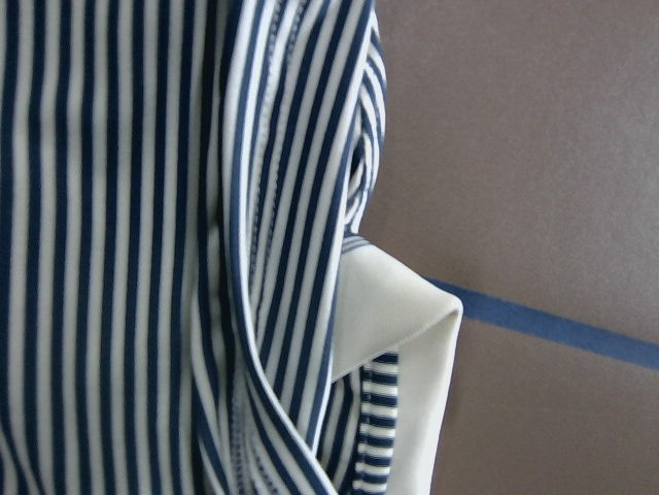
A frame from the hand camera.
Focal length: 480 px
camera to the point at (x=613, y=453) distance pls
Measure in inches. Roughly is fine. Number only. 8
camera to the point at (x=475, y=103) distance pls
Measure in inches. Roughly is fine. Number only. 6
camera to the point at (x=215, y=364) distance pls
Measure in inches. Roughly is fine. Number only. 5
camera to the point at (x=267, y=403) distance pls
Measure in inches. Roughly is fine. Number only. 5
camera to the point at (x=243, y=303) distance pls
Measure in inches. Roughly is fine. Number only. 5
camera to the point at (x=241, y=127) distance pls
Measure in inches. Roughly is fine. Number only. 5
